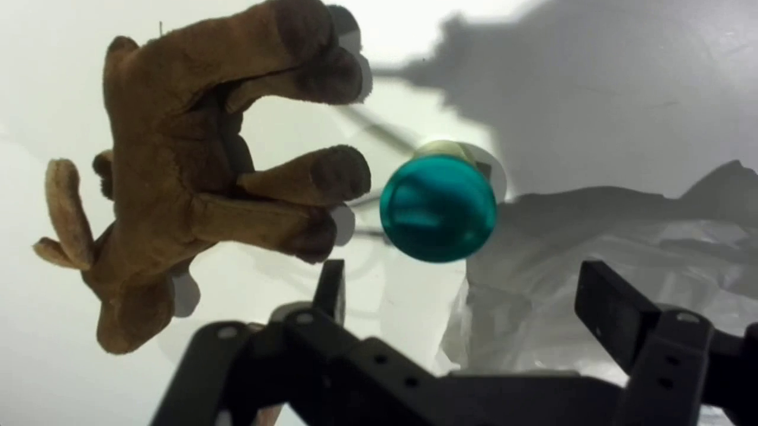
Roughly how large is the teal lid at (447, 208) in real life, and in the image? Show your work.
Actual span: about 5.1 cm
Endpoints: (380, 208), (496, 208)
Span in the image = 496 - 380 = 116 px
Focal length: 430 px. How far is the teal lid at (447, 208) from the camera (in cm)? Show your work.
Depth = focal length * actual span / span in the image = 430 * 5.1 / 116 = 18.9 cm
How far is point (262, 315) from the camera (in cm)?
30.9
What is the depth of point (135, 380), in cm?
37.0
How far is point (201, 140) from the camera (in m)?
0.214
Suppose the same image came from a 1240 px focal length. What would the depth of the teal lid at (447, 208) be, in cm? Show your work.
Depth = focal length * actual span / span in the image = 1240 * 5.1 / 116 = 54.5 cm
